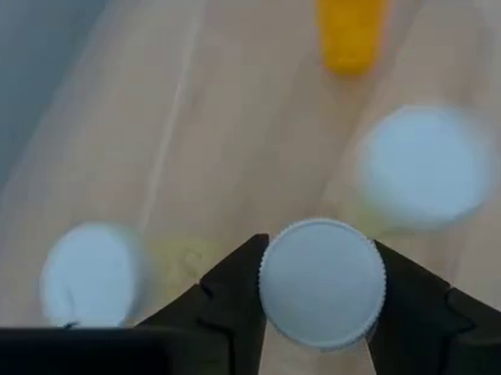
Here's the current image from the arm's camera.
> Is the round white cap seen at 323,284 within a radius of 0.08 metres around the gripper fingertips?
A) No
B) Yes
B
